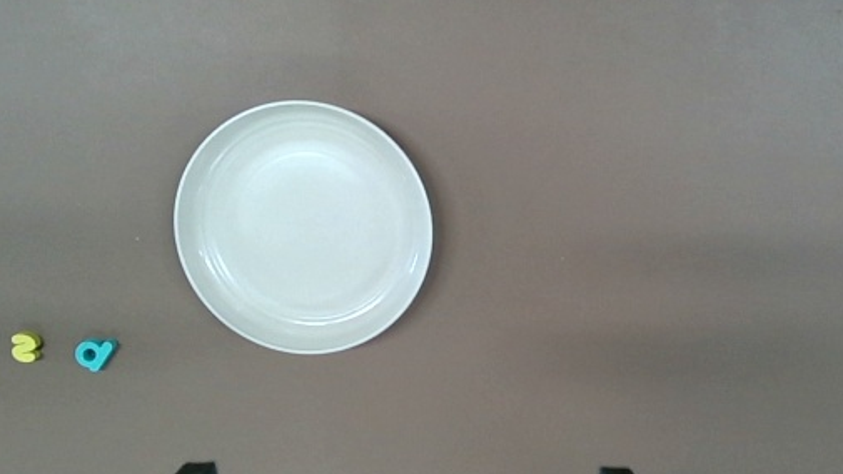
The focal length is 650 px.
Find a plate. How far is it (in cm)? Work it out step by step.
Pixel: (302, 209)
Edge pixels: (174, 226), (431, 226)
Size in the image = 431 − 174 = 257 px
Physical size ≈ 19.8 cm
Distance = focal length × physical size / size in the image = 650 × 19.8 / 257 = 50.1 cm
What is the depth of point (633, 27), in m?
0.482
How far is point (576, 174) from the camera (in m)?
0.507
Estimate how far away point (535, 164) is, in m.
0.505
